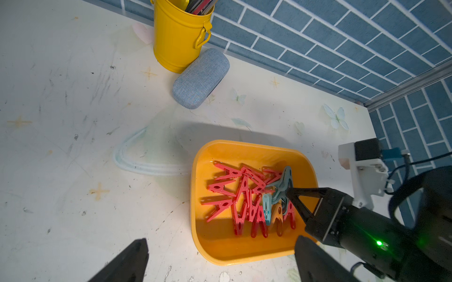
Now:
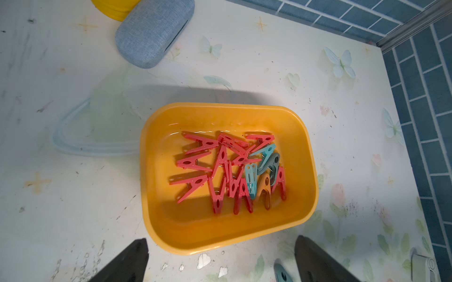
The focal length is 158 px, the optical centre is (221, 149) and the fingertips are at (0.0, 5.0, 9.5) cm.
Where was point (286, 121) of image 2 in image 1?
[296, 161]
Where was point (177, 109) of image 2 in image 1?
[218, 144]
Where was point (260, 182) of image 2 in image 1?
[274, 211]
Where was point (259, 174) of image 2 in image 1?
[273, 204]
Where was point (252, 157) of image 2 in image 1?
[267, 188]
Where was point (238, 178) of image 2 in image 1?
[256, 205]
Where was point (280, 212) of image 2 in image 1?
[289, 238]
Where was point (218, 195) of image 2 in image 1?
[240, 218]
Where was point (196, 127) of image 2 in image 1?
[225, 158]
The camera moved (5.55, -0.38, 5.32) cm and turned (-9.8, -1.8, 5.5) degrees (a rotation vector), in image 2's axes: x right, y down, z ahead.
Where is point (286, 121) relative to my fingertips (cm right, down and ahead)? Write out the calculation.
In image 1: (296, 161)
Lens distortion: small
With the camera's turn undone = (296, 161) rotated by (9.8, 1.8, -5.5) degrees = (302, 126)
Disparity in x = 302 - 286 = 16 px
Pixels from centre = 302 - 221 = 81 px
Depth = (focal length · move right - pixels from centre · move ahead) / disparity = (158 · 5.55 - 81 · 5.32) / 16 = (876.9 - 430.92) / 16 = 445.98 / 16 = 27.9 cm
Right of the camera ≈ 11.4 cm
Down from the camera ≈ -4.6 cm
From the fingertips = (right, down, depth) - fingertips = (11.4, -4.6, 27.9) - (0.0, 5.0, 9.5) = (11.4, -9.6, 18.4) cm
Between the fingers? no
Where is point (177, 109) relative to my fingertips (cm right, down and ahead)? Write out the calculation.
In image 1: (218, 144)
Lens distortion: small
With the camera's turn undone = (218, 144) rotated by (9.8, 1.8, -5.5) degrees = (221, 117)
Disparity in x = 221 - 177 = 44 px
Pixels from centre = 221 - 221 = 0 px
Depth = (focal length · move right - pixels from centre · move ahead) / disparity = (158 · 5.55 - 0 · 5.32) / 44 = (876.9 - 0) / 44 = 876.9 / 44 = 19.9 cm
Right of the camera ≈ -5.5 cm
Down from the camera ≈ -4.8 cm
From the fingertips = (right, down, depth) - fingertips = (-5.5, -4.8, 19.9) - (0.0, 5.0, 9.5) = (-5.5, -9.8, 10.4) cm
Between the fingers? no
